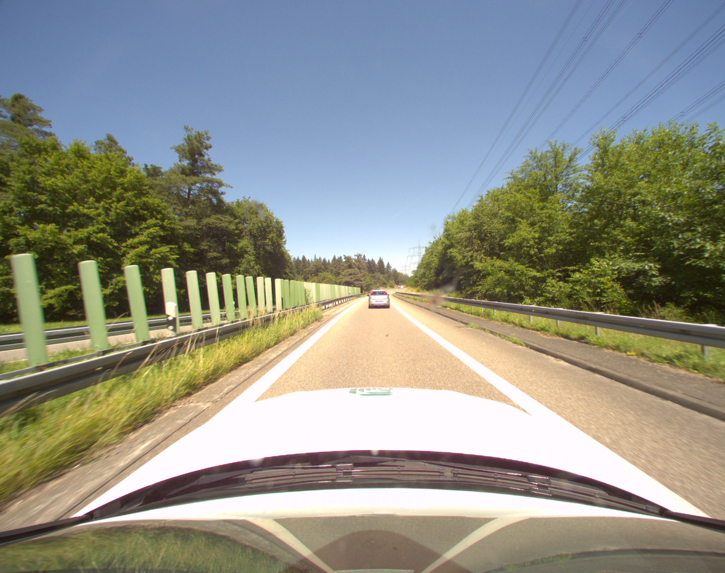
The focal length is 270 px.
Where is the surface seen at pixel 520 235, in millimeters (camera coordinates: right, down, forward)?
(7859, -2522, 13960)

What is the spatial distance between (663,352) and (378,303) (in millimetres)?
15845

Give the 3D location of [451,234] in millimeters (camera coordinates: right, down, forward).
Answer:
(11363, -6717, 36770)

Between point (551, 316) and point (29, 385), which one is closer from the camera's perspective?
point (29, 385)

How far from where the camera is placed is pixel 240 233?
36.3 meters

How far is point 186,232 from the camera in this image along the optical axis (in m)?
28.7

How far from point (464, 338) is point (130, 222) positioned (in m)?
31.2

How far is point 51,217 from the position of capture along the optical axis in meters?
23.6

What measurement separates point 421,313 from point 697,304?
11205mm

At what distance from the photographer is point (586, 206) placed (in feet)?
46.9

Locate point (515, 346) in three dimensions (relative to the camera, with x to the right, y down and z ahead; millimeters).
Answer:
(3777, 1542, 6907)

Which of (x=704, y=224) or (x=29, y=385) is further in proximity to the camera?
(x=704, y=224)

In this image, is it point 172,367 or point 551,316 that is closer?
point 172,367

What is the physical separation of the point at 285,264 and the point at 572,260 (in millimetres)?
31909

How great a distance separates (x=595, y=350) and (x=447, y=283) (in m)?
40.9

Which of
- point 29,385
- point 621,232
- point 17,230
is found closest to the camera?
point 29,385

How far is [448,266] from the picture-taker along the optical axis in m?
40.0

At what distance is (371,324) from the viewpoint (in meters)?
11.5

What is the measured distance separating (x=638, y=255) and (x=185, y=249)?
34.2m

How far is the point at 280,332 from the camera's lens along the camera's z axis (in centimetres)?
800

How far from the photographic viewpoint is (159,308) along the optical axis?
27.1 meters

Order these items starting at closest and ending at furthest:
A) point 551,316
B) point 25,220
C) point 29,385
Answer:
point 29,385 → point 551,316 → point 25,220

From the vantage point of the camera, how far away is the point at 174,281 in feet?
16.4
